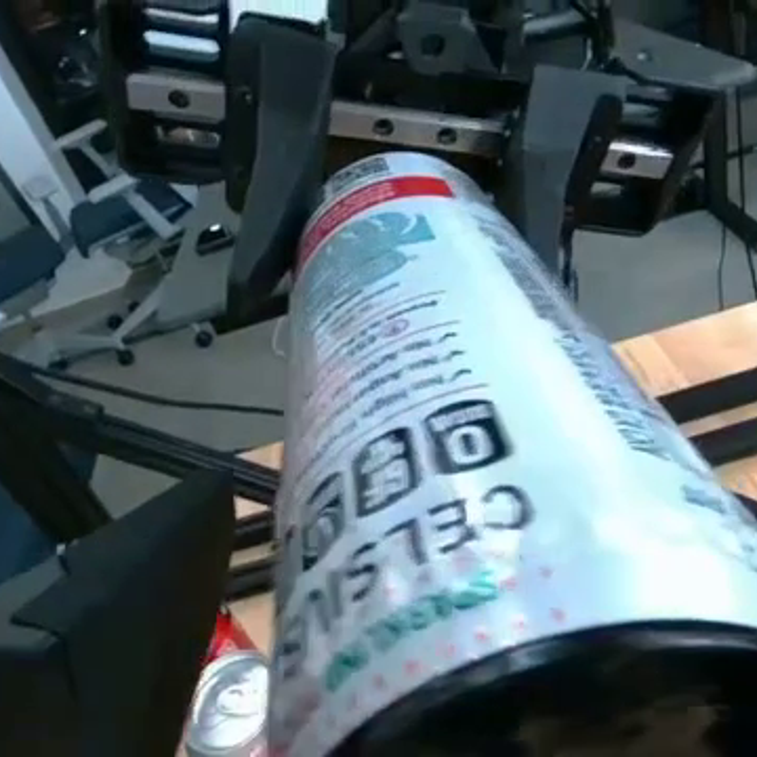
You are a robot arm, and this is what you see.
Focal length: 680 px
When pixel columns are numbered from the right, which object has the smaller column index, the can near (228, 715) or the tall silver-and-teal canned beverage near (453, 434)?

The tall silver-and-teal canned beverage

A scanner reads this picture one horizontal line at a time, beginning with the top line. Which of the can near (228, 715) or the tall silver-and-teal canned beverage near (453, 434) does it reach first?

The tall silver-and-teal canned beverage

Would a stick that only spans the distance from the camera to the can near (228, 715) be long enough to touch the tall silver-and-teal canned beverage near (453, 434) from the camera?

Yes

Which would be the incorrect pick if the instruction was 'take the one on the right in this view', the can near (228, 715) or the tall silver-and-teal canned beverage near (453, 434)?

The can

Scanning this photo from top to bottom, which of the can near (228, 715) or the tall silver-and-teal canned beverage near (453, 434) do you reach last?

The can

